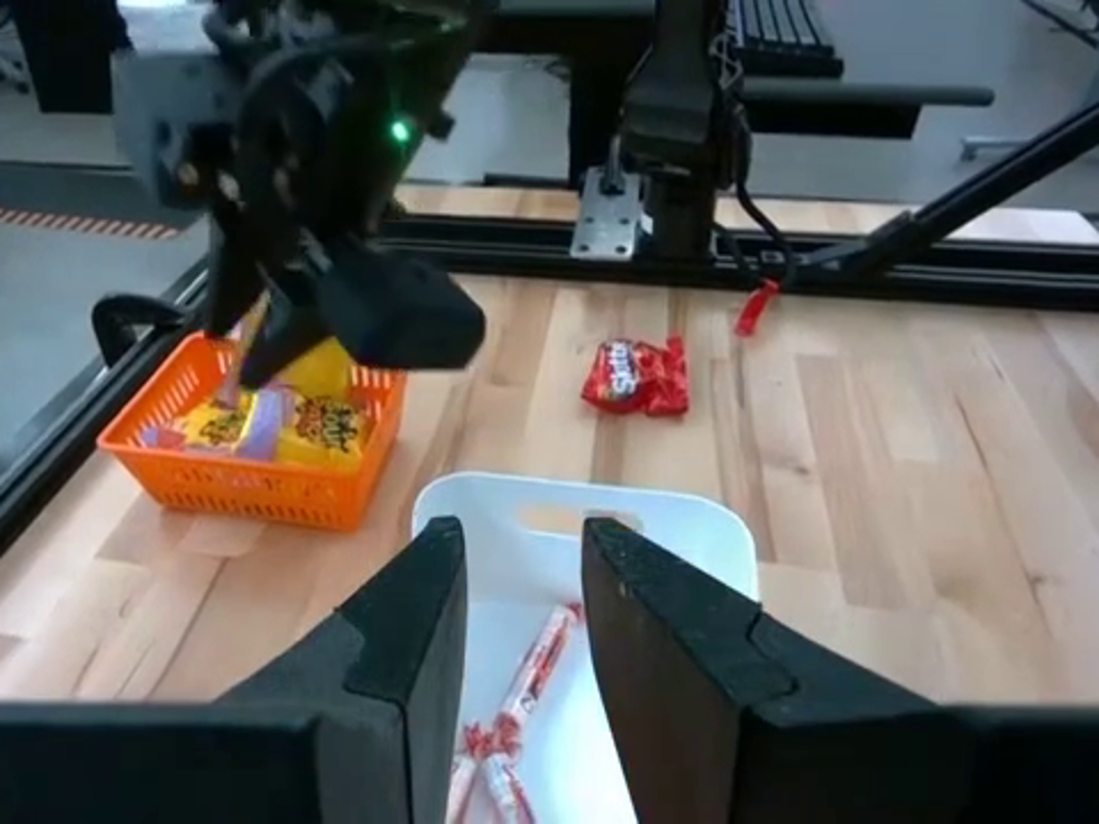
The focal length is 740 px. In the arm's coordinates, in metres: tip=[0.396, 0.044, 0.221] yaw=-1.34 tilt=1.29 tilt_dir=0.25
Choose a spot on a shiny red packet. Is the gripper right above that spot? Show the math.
Shiny red packet: pixel (637, 381)
Going straight down, the gripper lands: below the image
Error right in the image ≈ 0.095 m
Error up in the image ≈ 0.322 m
Image right, in the arm's axes = (cos(yaw), sin(yaw)) = (cos(-1.34), sin(-1.34)) = (0.229, -0.973)
Image up, in the arm's axes = (-sin(yaw), cos(yaw)) = (0.973, 0.229)
Move = error right × image right + error up × image up = 0.095 × (0.229, -0.973) + 0.322 × (0.973, 0.229) = (0.335, -0.019) m
Goal = tip + move = (0.396, 0.044) + (0.335, -0.019) = (0.731, 0.025) m
Distance to move = √(0.335² + (-0.019)²) = 0.336 m
Lined up (within 0.02 m)? 0.336 ≥ 0.02, so no
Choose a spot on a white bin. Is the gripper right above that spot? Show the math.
White bin: pixel (520, 559)
Going straight down, the gripper lands: below the image
Error right in the image ≈ 0.010 m
Error up in the image ≈ 0.164 m
Image right, in the arm's axes = (cos(yaw), sin(yaw)) = (cos(-1.34), sin(-1.34)) = (0.229, -0.973)
Image up, in the arm's axes = (-sin(yaw), cos(yaw)) = (0.973, 0.229)
Move = error right × image right + error up × image up = 0.010 × (0.229, -0.973) + 0.164 × (0.973, 0.229) = (0.162, 0.028) m
Goal = tip + move = (0.396, 0.044) + (0.162, 0.028) = (0.558, 0.072) m
Distance to move = √(0.162² + 0.028²) = 0.164 m
Lined up (within 0.02 m)? 0.164 ≥ 0.02, so no
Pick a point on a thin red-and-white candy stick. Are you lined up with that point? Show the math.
Thin red-and-white candy stick: pixel (530, 683)
Going straight down, the gripper lands: below the image
Error right in the image ≈ 0.011 m
Error up in the image ≈ 0.114 m
Image right, in the arm's axes = (cos(yaw), sin(yaw)) = (cos(-1.34), sin(-1.34)) = (0.229, -0.973)
Image up, in the arm's axes = (-sin(yaw), cos(yaw)) = (0.973, 0.229)
Move = error right × image right + error up × image up = 0.011 × (0.229, -0.973) + 0.114 × (0.973, 0.229) = (0.113, 0.015) m
Goal = tip + move = (0.396, 0.044) + (0.113, 0.015) = (0.509, 0.059) m
Distance to move = √(0.113² + 0.015²) = 0.114 m
Lined up (within 0.02 m)? 0.114 ≥ 0.02, so no
